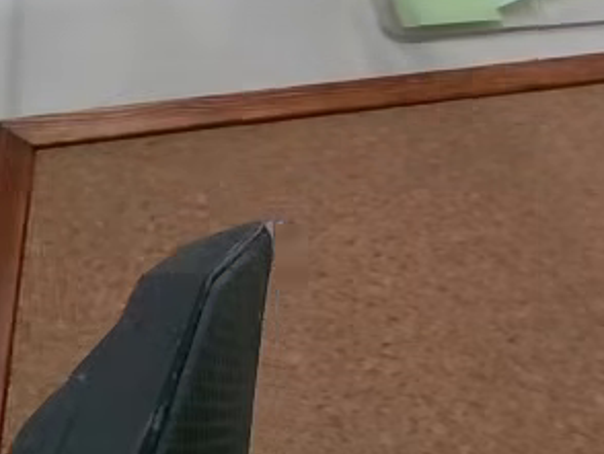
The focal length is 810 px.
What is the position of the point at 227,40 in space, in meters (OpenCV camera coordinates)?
(-0.036, -0.089, 0.383)

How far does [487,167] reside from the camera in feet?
1.014

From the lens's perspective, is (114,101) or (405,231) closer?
(405,231)

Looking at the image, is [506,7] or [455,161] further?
[506,7]

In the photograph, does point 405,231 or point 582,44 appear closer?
point 405,231

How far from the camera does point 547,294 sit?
27.0 cm

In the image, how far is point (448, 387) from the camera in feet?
0.821

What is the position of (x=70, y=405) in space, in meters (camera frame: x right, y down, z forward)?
(-0.018, 0.014, 0.068)

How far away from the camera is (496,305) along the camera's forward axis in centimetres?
26.9

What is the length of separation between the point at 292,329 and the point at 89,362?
19.6cm

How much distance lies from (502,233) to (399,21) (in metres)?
0.138

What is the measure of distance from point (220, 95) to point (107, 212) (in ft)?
0.234

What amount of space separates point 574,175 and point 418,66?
97 millimetres

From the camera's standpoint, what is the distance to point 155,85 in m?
0.363

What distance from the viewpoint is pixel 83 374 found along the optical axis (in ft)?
0.234

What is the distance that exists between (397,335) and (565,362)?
0.179 ft

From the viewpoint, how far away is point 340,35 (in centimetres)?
38.3

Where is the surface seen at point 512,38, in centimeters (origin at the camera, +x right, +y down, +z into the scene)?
(10.1, -9.1, 37.6)

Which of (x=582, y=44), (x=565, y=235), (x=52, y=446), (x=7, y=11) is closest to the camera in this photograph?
(x=52, y=446)

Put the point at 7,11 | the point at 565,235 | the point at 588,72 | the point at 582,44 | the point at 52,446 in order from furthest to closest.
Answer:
1. the point at 7,11
2. the point at 582,44
3. the point at 588,72
4. the point at 565,235
5. the point at 52,446

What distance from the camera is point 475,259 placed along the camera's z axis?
0.281 metres

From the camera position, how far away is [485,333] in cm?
26.2
